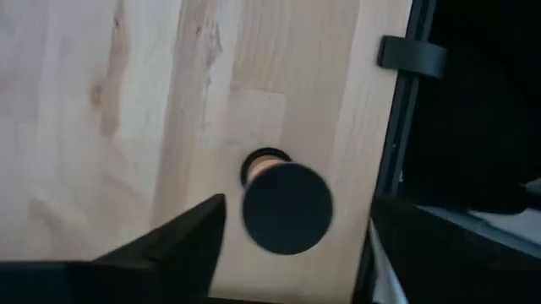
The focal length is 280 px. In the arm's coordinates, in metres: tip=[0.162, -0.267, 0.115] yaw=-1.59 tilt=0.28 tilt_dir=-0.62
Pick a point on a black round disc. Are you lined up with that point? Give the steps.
Black round disc: at (287, 210)
Where the gripper would land: (287, 190)
Error right in the image ≈ 0.000 m
Error up in the image ≈ -0.010 m
Image right, in the arm's axes = (cos(yaw), sin(yaw)) = (cos(-1.59), sin(-1.59)) = (-0.019, -1.000)
Image up, in the arm's axes = (-sin(yaw), cos(yaw)) = (1.000, -0.019)
Move = error right * image right + error up * image up = 0.000 * (-0.019, -1.000) + (-0.010) * (1.000, -0.019) = (-0.010, 0.000) m
Goal = tip + move = (0.162, -0.267) + (-0.010, 0.000) = (0.152, -0.267) m
Length of the move = sqrt((-0.010)^2 + 0.000^2) = 0.010 m
Lined up (within 0.02 m)? 0.010 < 0.02, so yes
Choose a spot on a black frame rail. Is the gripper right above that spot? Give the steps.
Black frame rail: at (397, 127)
Where the gripper would land: (287, 190)
Error right in the image ≈ 0.115 m
Error up in the image ≈ 0.027 m
Image right, in the arm's axes = (cos(yaw), sin(yaw)) = (cos(-1.59), sin(-1.59)) = (-0.019, -1.000)
Image up, in the arm's axes = (-sin(yaw), cos(yaw)) = (1.000, -0.019)
Move = error right * image right + error up * image up = 0.115 * (-0.019, -1.000) + 0.027 * (1.000, -0.019) = (0.025, -0.116) m
Goal = tip + move = (0.162, -0.267) + (0.025, -0.116) = (0.187, -0.383) m
Length of the move = sqrt(0.025^2 + (-0.116)^2) = 0.119 m
Lined up (within 0.02 m)? 0.119 >= 0.02, so no
